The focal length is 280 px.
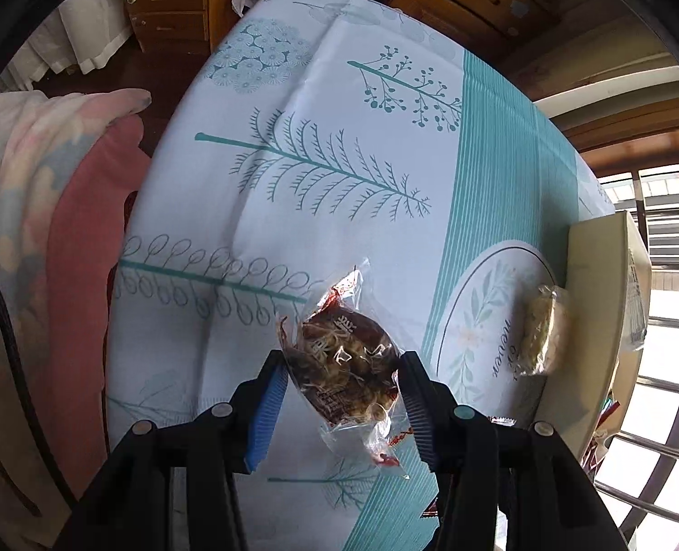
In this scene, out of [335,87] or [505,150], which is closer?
[335,87]

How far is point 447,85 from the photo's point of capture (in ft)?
0.652

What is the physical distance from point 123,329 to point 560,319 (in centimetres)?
34.9

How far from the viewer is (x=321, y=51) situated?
164 millimetres

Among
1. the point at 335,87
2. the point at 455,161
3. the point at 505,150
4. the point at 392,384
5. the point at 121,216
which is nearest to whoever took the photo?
the point at 392,384

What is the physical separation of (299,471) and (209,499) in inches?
5.87

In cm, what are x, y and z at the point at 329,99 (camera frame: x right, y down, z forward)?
(-0.7, -12.2, 16.7)

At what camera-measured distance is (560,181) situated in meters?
0.254

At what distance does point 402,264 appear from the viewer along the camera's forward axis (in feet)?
0.597

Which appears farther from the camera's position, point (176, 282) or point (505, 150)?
point (505, 150)

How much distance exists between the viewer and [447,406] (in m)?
0.079

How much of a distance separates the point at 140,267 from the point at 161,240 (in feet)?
0.069

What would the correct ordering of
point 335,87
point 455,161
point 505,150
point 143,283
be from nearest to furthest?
point 143,283 < point 335,87 < point 455,161 < point 505,150

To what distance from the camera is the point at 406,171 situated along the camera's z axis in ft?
0.602

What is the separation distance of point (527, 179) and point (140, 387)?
372 mm

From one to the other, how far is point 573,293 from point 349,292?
0.917 feet

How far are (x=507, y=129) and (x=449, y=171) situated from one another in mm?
116

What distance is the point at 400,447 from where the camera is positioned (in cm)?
18.4

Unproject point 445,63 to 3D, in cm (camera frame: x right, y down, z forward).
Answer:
(10.1, -20.7, 19.9)

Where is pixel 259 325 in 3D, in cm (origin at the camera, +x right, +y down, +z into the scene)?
(-4.6, 2.9, 15.5)

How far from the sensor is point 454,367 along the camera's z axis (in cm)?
19.7

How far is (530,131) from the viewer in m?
0.235

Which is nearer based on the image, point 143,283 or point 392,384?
point 392,384
